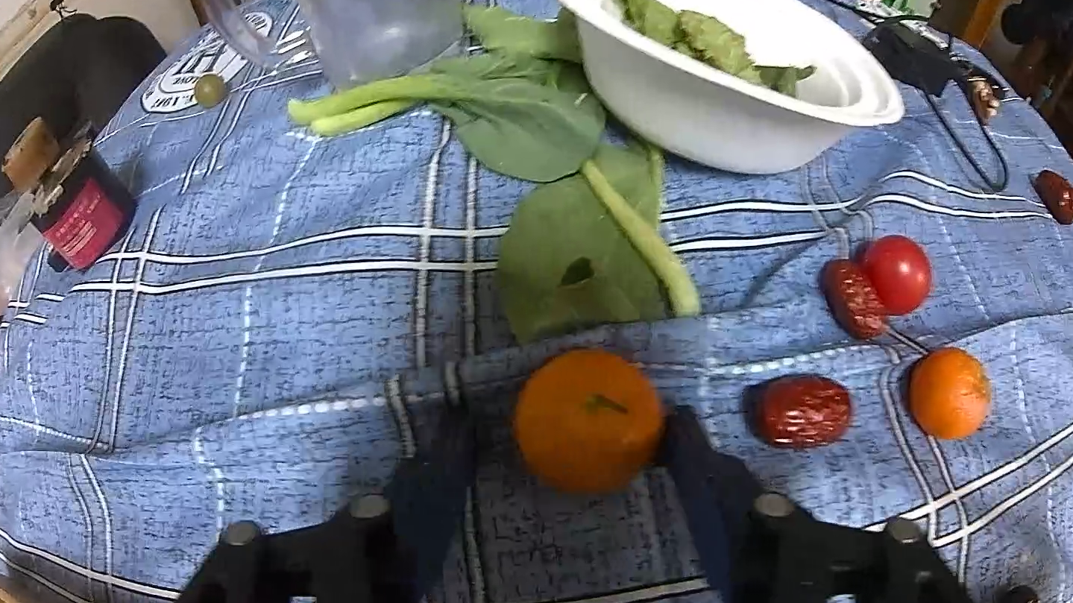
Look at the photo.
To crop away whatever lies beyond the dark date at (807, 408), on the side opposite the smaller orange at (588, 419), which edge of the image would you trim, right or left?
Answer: right
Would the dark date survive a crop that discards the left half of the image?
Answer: yes
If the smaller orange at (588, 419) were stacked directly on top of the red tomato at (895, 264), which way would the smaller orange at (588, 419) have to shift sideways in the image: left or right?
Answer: right
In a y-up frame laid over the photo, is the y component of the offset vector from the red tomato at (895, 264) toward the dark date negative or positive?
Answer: negative
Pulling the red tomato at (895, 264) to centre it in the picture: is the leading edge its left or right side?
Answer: left
